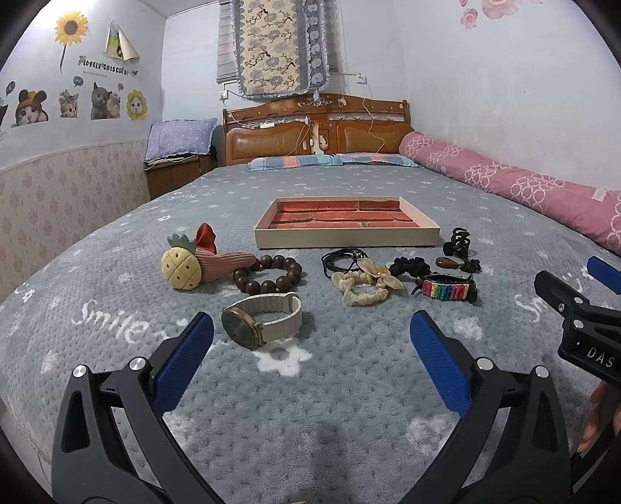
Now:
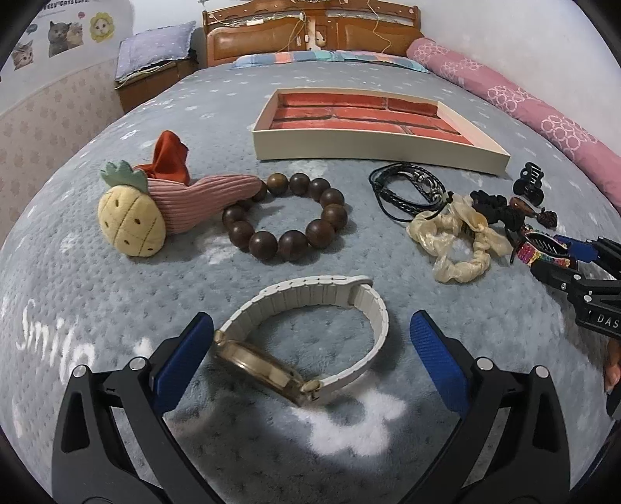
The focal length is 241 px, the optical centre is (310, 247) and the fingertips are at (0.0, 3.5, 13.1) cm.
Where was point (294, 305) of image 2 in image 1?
[263, 310]
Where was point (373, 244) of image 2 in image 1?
[314, 291]
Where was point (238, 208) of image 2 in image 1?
[242, 271]
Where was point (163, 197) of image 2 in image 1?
[202, 258]
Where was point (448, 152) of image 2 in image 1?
[388, 236]
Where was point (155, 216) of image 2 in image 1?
[197, 267]
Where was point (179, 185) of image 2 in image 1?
[211, 253]
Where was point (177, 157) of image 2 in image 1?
[211, 239]
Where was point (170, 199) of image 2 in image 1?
[206, 260]
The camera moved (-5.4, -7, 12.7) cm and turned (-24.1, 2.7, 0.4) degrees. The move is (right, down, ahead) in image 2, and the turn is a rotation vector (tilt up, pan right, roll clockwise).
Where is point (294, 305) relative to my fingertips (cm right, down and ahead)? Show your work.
Match in image 1: (263, 310)
Lens distortion: small
Without the rotation = (263, 310) rotated by (24.1, -2.7, -0.4) degrees = (252, 207)
Shift in y = 207 − 305 = -98 px
Pixels from centre = 207 − 247 = -40 px
Depth = (focal length × move down − pixels from centre × move ahead) / shift = (241 × (-7) − (-40) × 12.7) / (-98) = (-1687 − (-508)) / (-98) = -1179 / (-98) = 12.0 cm
Right of the camera = (x − centre x) × depth / focal length = (294 − 310) × 12.0 / 241 = -0.8 cm
Down from the camera = (y − centre y) × depth / focal length = (305 − 247) × 12.0 / 241 = 2.9 cm
From the fingertips = (right, down, depth) − fingertips = (-0.8, 2.9, 12.0) − (0.0, 3.5, 13.1) = (-0.8, -0.6, -1.1) cm
Between the fingers? yes
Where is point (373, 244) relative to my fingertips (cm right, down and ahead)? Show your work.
Match in image 1: (314, 291)
Lens distortion: small
Without the rotation = (314, 291) rotated by (24.1, -2.7, -0.4) degrees = (302, 188)
Shift in x = 302 − 373 = -71 px
Pixels from centre = 302 − 310 = -8 px
Depth = (focal length × move right − pixels from centre × move ahead) / shift = (241 × (-5.4) − (-8) × 12.7) / (-71) = (-1301.4 − (-101.6)) / (-71) = -1199.8 / (-71) = 16.9 cm
Right of the camera = (x − centre x) × depth / focal length = (373 − 310) × 16.9 / 241 = 4.4 cm
Down from the camera = (y − centre y) × depth / focal length = (244 − 247) × 16.9 / 241 = -0.2 cm
From the fingertips = (right, down, depth) − fingertips = (4.4, -0.2, 16.9) − (0.0, 3.5, 13.1) = (4.4, -3.7, 3.8) cm
Between the fingers? no
